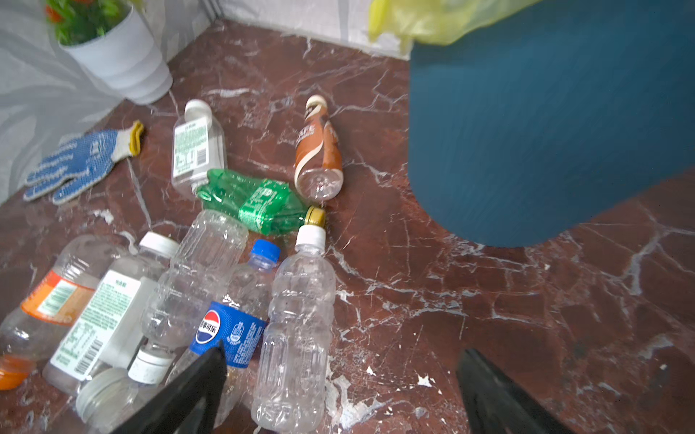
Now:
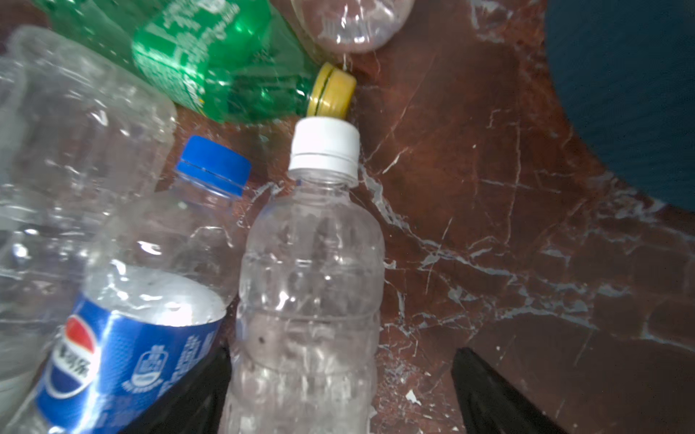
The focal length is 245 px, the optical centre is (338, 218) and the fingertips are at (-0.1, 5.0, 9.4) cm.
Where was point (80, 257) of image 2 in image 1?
[209, 294]
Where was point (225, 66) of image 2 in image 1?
[271, 212]
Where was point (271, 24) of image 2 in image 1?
[289, 195]
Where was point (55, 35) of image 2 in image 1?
[214, 211]
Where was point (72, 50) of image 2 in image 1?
[220, 215]
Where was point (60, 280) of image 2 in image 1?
[202, 303]
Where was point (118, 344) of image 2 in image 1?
[227, 319]
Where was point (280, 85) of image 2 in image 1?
[293, 216]
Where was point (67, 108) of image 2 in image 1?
[215, 234]
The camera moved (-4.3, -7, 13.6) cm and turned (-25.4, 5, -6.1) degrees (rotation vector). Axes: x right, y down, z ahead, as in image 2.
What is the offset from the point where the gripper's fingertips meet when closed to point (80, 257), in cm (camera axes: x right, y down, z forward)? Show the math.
In image 1: (209, 294)
Lens distortion: small
With the camera's turn undone = (209, 294) rotated by (25.4, -5, 6.1) degrees = (182, 168)
Disparity in x = 182 - 80 = 102 px
Pixels from centre = 182 - 338 = -156 px
Depth = (focal length · move right - pixels from centre · move ahead) / disparity = (245 · (-4.3) - (-156) · 13.6) / 102 = (-1053.5 - (-2121.6)) / 102 = 1068.1 / 102 = 10.5 cm
Right of the camera = (x - centre x) · depth / focal length = (80 - 338) · 10.5 / 245 = -11.1 cm
Down from the camera = (y - centre y) · depth / focal length = (257 - 218) · 10.5 / 245 = 1.7 cm
From the fingertips = (right, down, depth) - fingertips = (-11.1, 1.7, 10.5) - (-0.1, 5.0, 9.4) = (-11.0, -3.3, 1.1) cm
Is that point where the fingertips would close? no
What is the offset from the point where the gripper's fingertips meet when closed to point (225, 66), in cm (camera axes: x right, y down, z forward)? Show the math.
In image 1: (271, 212)
Lens distortion: small, but non-square pixels can throw off triangulation
Depth ≈ 10.9 cm
Right of the camera ≈ -5.0 cm
Down from the camera ≈ -6.4 cm
From the fingertips = (right, down, depth) - fingertips = (-5.0, -6.4, 10.9) - (-0.1, 5.0, 9.4) = (-4.9, -11.4, 1.5) cm
Is that point where the fingertips would close? no
